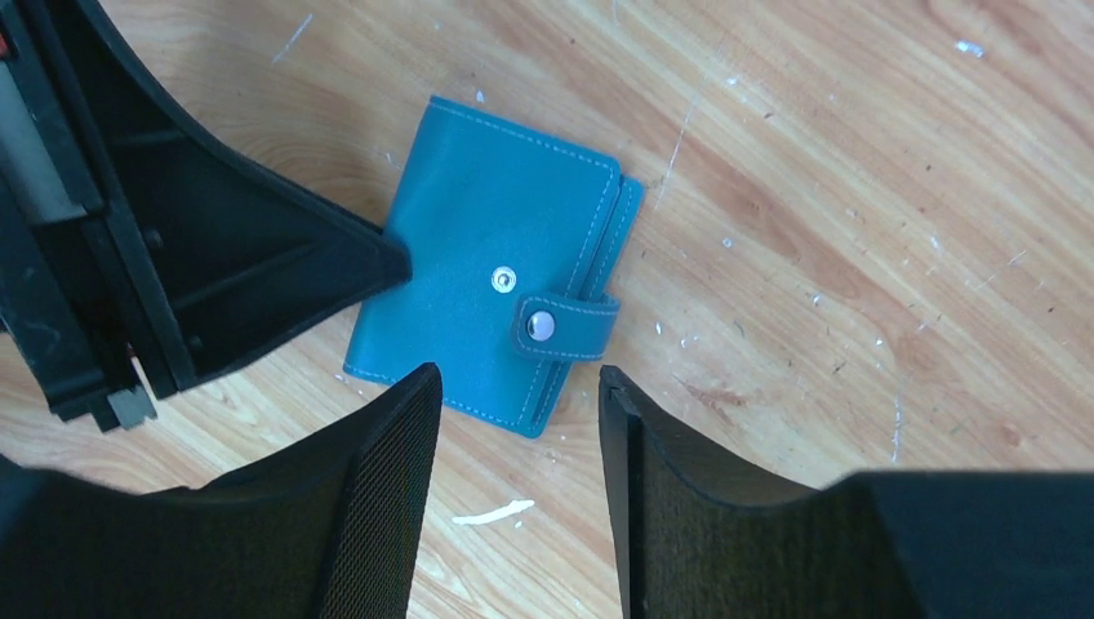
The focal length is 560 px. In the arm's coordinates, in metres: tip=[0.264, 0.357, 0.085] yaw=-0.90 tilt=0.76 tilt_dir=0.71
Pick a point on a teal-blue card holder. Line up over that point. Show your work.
Teal-blue card holder: pixel (514, 206)
Going straight down, the gripper lands at: (526, 359)
Error right in the image ~ -0.006 m
Error up in the image ~ 0.048 m
Image right, in the arm's axes = (cos(yaw), sin(yaw)) = (cos(-0.90), sin(-0.90)) = (0.622, -0.783)
Image up, in the arm's axes = (-sin(yaw), cos(yaw)) = (0.783, 0.622)
Move = error right * image right + error up * image up = -0.006 * (0.622, -0.783) + 0.048 * (0.783, 0.622) = (0.034, 0.035) m
Target = tip + move = (0.264, 0.357) + (0.034, 0.035) = (0.298, 0.392) m
Distance to move = sqrt(0.034**2 + 0.035**2) = 0.049 m
Lined up before moving (within 0.02 m)? 0.049 >= 0.02, so no
